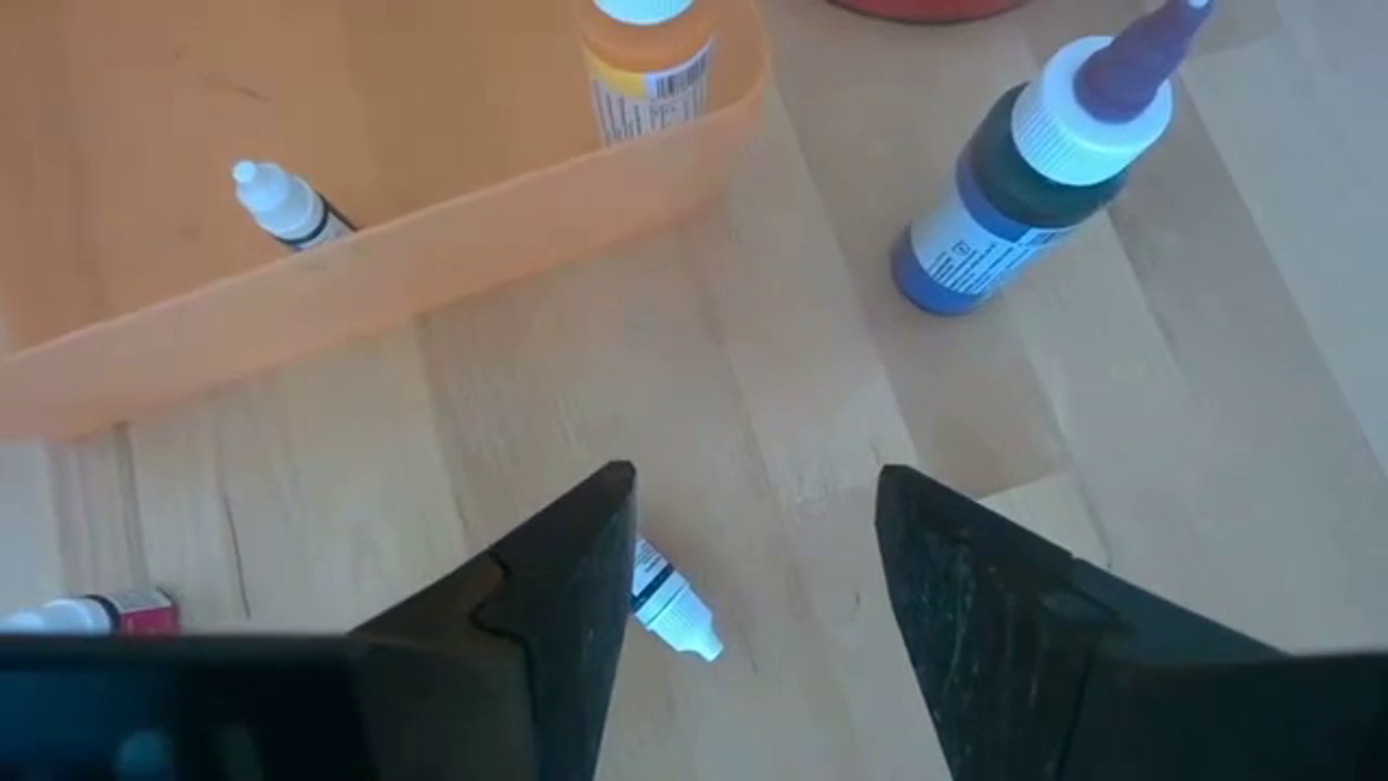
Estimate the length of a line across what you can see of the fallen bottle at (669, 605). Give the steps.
Real span ≈ 1.8 cm
Endpoints: (645, 630), (691, 584)
Span in the image = sqrt((691 - 645)^2 + (630 - 584)^2) = 65 px
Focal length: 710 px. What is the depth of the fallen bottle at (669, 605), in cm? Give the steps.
Depth = focal length * real span / span in the image = 710 * 1.8 / 65 = 19.7 cm
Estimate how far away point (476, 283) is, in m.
0.222
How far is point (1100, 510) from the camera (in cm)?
21.8
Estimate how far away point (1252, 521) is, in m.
0.218
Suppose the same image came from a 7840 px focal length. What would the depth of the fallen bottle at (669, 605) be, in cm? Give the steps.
Depth = focal length * real span / span in the image = 7840 * 1.8 / 65 = 217.1 cm
